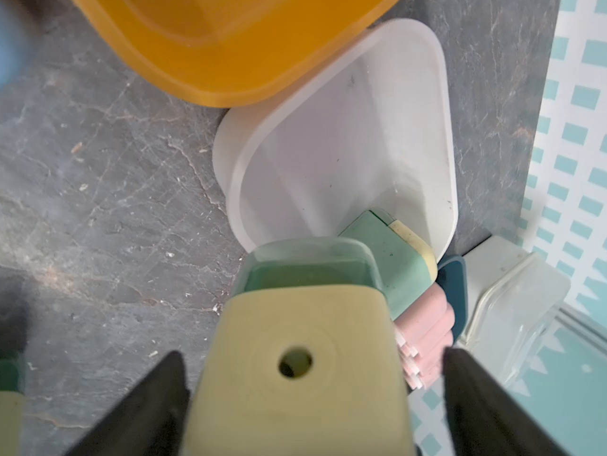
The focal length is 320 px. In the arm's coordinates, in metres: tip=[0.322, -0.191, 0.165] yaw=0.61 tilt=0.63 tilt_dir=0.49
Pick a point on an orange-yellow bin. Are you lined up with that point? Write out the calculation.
Orange-yellow bin: pixel (222, 1)
Spot straight below the gripper: (170, 172)
Offset right in the image ~ 0.044 m
Offset up in the image ~ 0.088 m
Image right, in the arm's axes = (cos(yaw), sin(yaw)) = (cos(0.61), sin(0.61)) = (0.820, 0.573)
Image up, in the arm's axes = (-sin(yaw), cos(yaw)) = (-0.573, 0.820)
Move = offset right * image right + offset up * image up = 0.044 * (0.820, 0.573) + 0.088 * (-0.573, 0.820) = (-0.014, 0.097) m
Target = tip + move = (0.322, -0.191) + (-0.014, 0.097) = (0.308, -0.094) m
Length of the move = sqrt((-0.014)**2 + 0.097**2) = 0.098 m
Lined up (within 0.02 m)? 0.098 >= 0.02, so no
